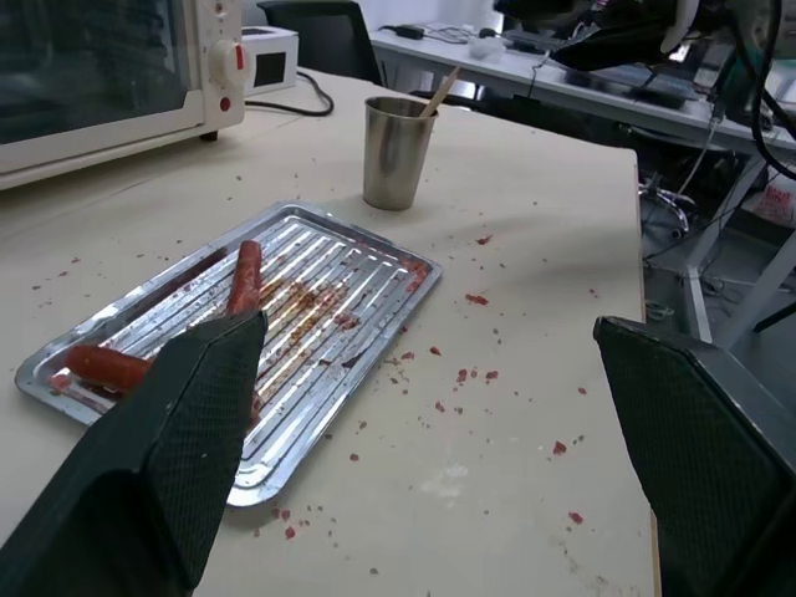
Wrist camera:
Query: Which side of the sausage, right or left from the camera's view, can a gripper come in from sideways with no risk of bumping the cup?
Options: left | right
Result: left
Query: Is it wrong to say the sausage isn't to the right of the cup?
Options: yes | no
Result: no
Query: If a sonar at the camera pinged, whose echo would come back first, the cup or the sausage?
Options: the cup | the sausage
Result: the sausage
